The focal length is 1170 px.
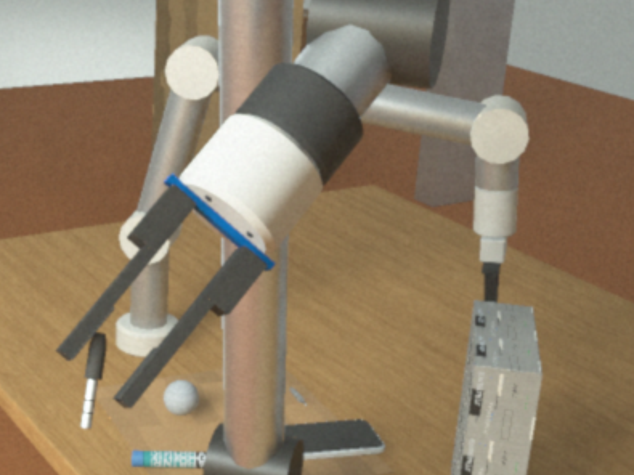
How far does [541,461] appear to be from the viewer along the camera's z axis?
1385 mm

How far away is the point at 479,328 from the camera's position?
3.968 feet

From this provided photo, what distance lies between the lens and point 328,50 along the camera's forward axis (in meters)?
0.753

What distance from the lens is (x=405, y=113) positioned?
1410 millimetres

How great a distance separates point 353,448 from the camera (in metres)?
1.355

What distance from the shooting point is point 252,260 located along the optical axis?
727mm

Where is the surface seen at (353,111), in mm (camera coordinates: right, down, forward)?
(23, -79, 741)

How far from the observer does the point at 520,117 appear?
1383 mm

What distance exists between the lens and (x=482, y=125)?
139.2cm

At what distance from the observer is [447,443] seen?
1404 mm
